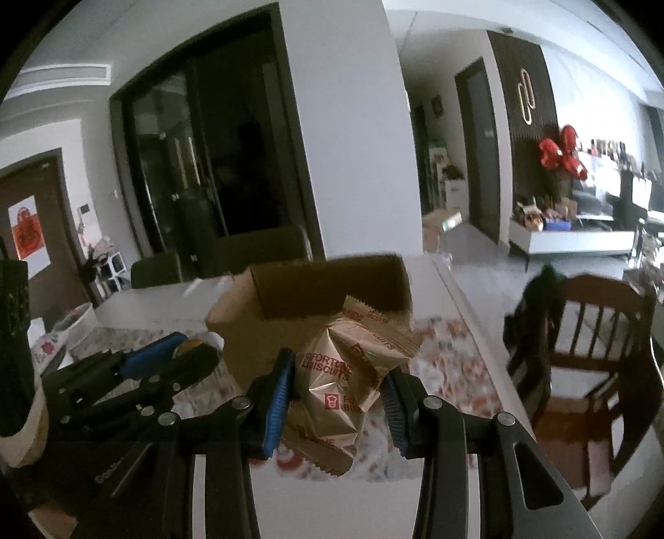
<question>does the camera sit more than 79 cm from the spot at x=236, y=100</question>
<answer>yes</answer>
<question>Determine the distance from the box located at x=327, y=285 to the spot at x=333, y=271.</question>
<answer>about 2.6 cm</answer>
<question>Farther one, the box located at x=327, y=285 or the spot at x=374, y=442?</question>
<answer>the box located at x=327, y=285</answer>
